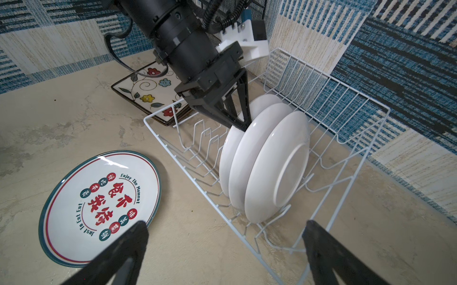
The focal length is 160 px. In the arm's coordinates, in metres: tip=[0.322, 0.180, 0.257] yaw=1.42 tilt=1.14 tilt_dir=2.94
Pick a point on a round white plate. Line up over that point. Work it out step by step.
Round white plate: pixel (280, 165)
Where the gripper would land: (212, 263)
Offset right in the image: about 0.088 m
Offset up in the image: about 0.102 m
Image right, in the arm's axes = (cos(yaw), sin(yaw)) = (cos(1.42), sin(1.42)) = (0.150, 0.989)
Image up, in the arm's axes = (-sin(yaw), cos(yaw)) = (-0.989, 0.150)
Move = offset right * image right + offset up * image up = 0.088 * (0.150, 0.989) + 0.102 * (-0.989, 0.150) = (-0.088, 0.102) m
New position = tip + move = (0.322, 0.180) + (-0.088, 0.102) = (0.234, 0.282) m
Distance to move = sqrt((-0.088)^2 + 0.102^2) = 0.135 m
Lined up before the move (within 0.02 m)? 0.135 >= 0.02, so no
